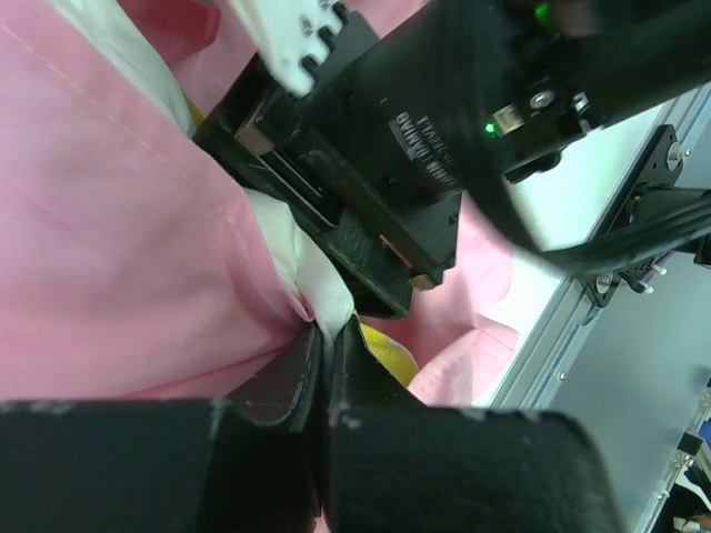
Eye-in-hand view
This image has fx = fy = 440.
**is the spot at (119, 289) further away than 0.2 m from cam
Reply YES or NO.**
NO

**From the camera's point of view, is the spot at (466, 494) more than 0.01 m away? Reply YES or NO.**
YES

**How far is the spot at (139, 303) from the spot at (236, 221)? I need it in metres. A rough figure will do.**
0.04 m

